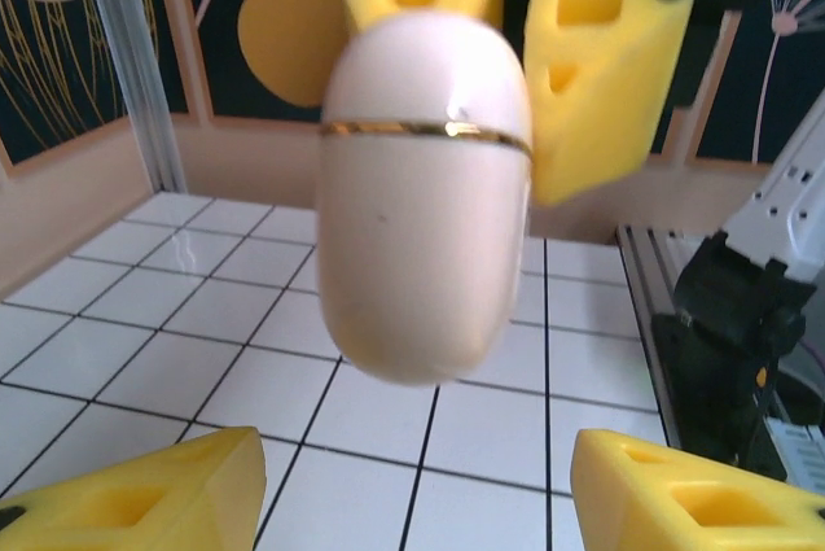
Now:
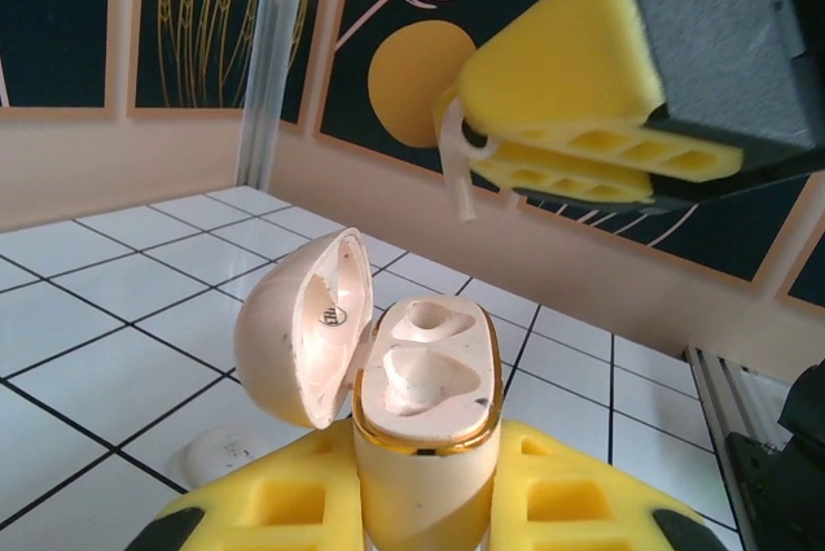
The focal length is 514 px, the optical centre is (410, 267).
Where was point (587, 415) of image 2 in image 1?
[522, 343]
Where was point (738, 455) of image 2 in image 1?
[660, 337]
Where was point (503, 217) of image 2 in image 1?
hidden
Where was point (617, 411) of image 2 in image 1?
[551, 327]
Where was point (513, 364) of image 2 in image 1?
hidden
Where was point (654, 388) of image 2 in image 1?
[586, 288]
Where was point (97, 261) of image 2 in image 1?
[41, 342]
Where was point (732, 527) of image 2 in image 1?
[655, 409]
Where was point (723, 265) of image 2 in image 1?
hidden
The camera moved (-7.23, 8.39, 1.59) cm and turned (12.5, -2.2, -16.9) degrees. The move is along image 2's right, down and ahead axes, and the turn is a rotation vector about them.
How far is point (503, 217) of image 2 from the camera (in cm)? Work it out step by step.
In image 1: hidden, so can't triangulate
Depth ≈ 75.3 cm
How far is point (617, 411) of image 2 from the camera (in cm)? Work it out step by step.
In image 1: (551, 327)
Lens distortion: small
Without the rotation = (551, 327) rotated by (-12.5, 2.2, 16.9) degrees = (539, 491)
Shift in y = 491 − 411 = 80 px
Pixels from centre = 491 − 267 = 224 px
Depth = (focal length × move down − pixels from centre × move ahead) ÷ shift = (514 × 8.39 − 224 × 1.59) ÷ 80 = (4312.46 − 356.16) ÷ 80 = 3956.3 ÷ 80 = 49.5 cm
